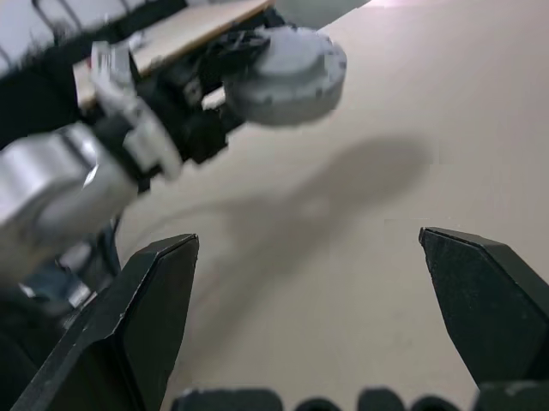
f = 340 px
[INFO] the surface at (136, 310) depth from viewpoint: 63 mm.
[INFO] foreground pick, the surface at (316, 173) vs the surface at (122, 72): The surface at (122, 72).
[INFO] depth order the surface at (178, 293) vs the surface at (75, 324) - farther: The surface at (178, 293).
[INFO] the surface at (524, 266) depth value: 71 mm.
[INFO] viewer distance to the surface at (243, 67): 225 mm.
